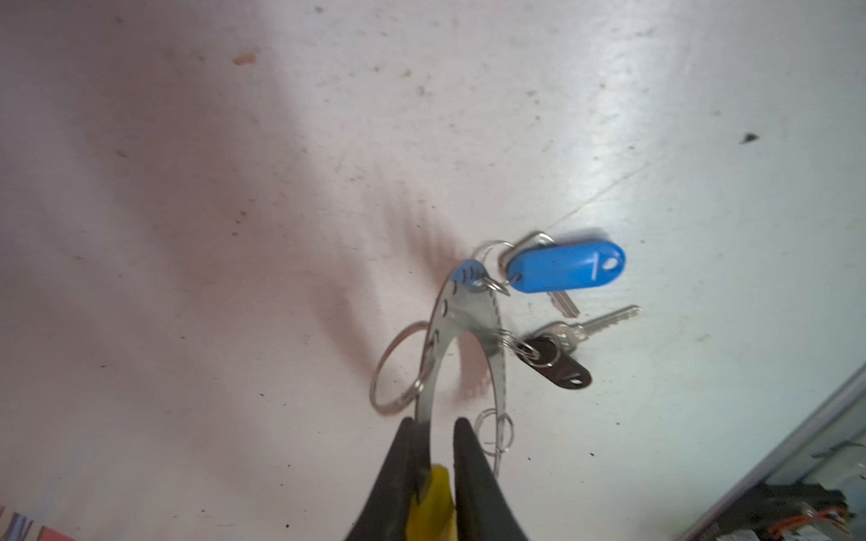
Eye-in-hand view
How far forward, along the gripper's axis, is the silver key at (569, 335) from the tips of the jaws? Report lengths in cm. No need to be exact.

7

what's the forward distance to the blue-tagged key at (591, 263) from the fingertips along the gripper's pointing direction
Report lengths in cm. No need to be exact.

5

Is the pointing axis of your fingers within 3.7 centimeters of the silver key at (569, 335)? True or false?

False

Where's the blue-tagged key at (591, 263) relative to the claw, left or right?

right

